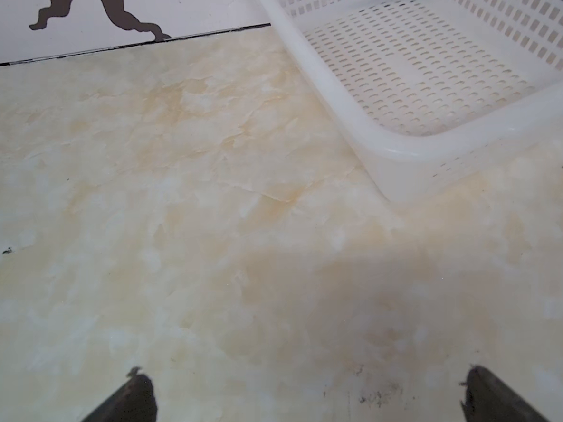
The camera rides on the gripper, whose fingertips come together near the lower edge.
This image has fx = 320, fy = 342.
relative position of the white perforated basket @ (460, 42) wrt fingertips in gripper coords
16.2 centimeters right; 8.6 centimeters up; 33.7 centimeters forward.

